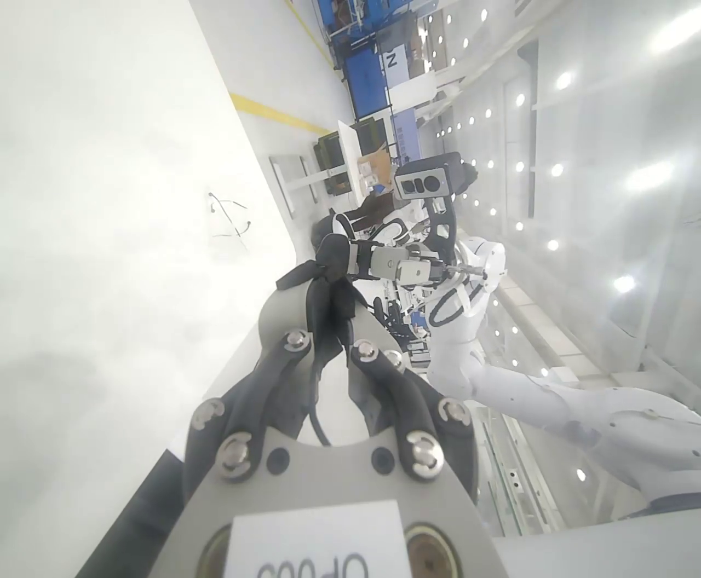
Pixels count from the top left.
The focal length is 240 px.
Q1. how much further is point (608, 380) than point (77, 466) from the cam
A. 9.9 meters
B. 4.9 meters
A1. B

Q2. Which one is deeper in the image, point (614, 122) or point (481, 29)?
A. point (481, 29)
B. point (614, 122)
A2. A

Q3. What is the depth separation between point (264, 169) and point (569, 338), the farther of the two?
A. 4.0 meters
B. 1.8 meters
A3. A

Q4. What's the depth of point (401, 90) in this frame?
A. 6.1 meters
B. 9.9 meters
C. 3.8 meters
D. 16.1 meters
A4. A

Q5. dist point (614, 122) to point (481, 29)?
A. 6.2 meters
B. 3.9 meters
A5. B

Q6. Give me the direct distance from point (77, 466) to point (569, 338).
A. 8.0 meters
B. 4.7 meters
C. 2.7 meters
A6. A

